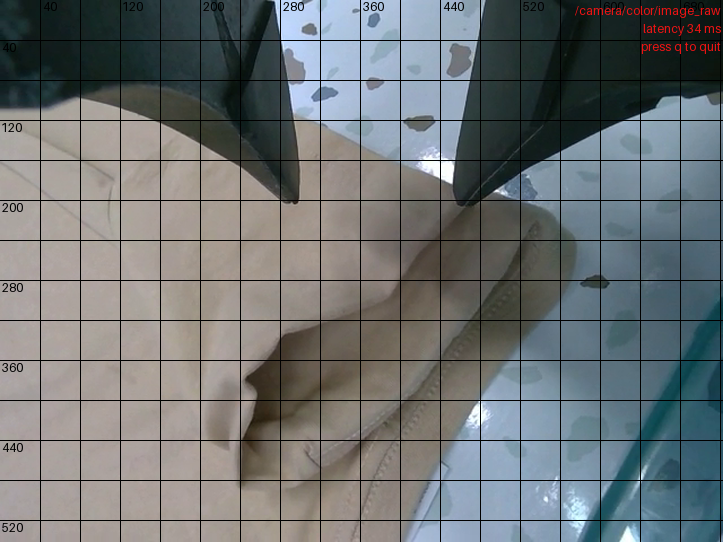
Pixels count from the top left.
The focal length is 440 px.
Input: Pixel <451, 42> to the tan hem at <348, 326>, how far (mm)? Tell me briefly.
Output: Estimated: 146 millimeters.
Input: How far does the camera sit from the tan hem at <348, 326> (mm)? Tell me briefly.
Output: Depth: 180 millimeters.
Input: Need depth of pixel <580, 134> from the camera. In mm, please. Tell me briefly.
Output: Close to 88 millimeters.
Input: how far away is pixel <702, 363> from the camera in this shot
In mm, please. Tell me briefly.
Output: Roughly 136 millimeters from the viewpoint.
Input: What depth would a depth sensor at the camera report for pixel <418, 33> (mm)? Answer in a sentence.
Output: Pixel <418, 33> sits about 222 millimeters away.
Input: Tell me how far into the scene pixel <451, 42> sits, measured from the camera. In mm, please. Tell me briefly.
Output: 212 millimeters from the camera.
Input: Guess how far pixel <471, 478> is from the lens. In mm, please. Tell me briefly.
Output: Somewhere near 154 millimeters.
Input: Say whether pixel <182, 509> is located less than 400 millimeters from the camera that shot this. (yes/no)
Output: Yes.
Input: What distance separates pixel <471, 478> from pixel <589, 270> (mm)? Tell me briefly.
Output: Estimated: 85 millimeters.
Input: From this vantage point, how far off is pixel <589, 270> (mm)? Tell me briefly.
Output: Depth: 158 millimeters.
